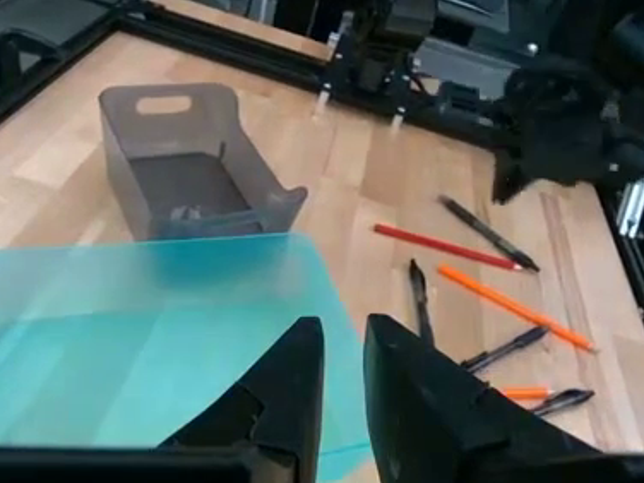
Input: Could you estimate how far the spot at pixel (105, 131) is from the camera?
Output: Roughly 49.4 centimetres from the viewpoint.
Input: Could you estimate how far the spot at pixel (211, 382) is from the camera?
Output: Roughly 41.4 centimetres from the viewpoint.
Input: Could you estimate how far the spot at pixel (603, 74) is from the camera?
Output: Roughly 38.4 centimetres from the viewpoint.
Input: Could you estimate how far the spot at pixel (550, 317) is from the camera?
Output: Roughly 57.5 centimetres from the viewpoint.
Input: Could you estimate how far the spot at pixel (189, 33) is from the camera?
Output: Roughly 78.4 centimetres from the viewpoint.
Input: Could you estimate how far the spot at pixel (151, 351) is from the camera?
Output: Roughly 41.9 centimetres from the viewpoint.
